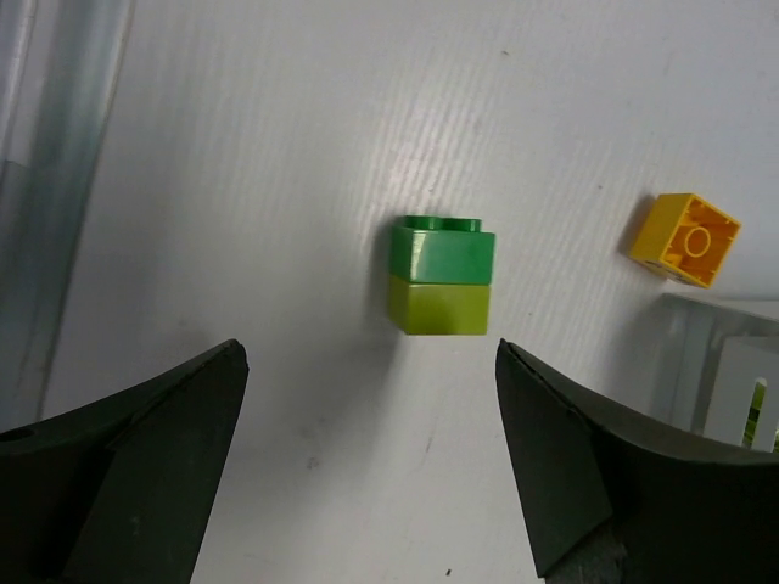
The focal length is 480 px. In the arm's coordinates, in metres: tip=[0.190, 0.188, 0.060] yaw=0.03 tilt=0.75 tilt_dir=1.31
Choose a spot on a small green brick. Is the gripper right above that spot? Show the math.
Small green brick: at (433, 250)
Going straight down, the gripper lands at: (343, 318)
Gap right in the picture: about 0.027 m
Gap up in the picture: about 0.030 m
Picture right, in the arm's axes = (cos(yaw), sin(yaw)) = (cos(0.03), sin(0.03)) = (1.000, 0.030)
Picture up, in the arm's axes = (-sin(yaw), cos(yaw)) = (-0.030, 1.000)
Move = gap right * picture right + gap up * picture up = 0.027 * (1.000, 0.030) + 0.030 * (-0.030, 1.000) = (0.026, 0.031) m
New position = tip + move = (0.190, 0.188) + (0.026, 0.031) = (0.216, 0.219) m
Length of the move = sqrt(0.026^2 + 0.031^2) = 0.040 m
Lined up (within 0.02 m)? 0.040 >= 0.02, so no
